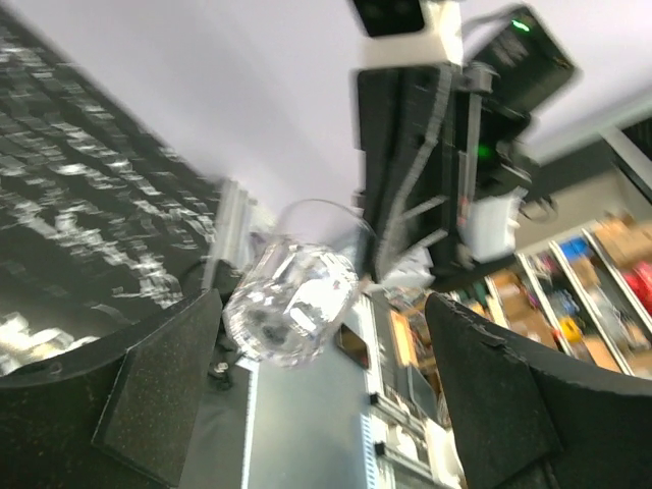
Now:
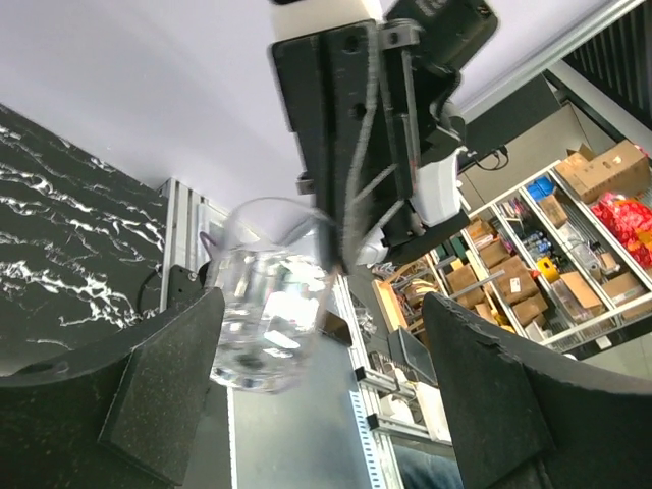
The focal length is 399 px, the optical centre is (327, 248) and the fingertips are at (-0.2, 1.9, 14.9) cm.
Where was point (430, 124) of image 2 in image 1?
[495, 162]
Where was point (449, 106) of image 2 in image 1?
[523, 147]
